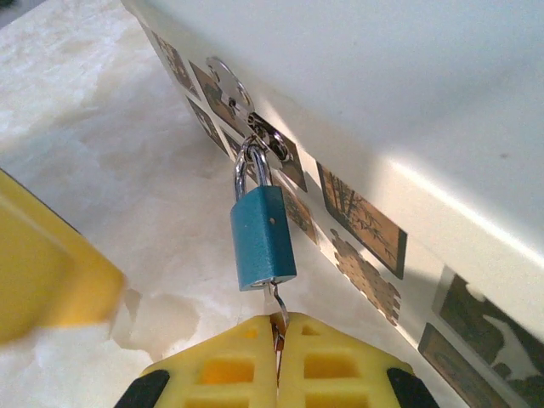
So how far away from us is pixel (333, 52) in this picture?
2.4 inches.
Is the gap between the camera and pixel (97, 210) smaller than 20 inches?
Yes.
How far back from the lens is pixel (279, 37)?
2.7 inches.
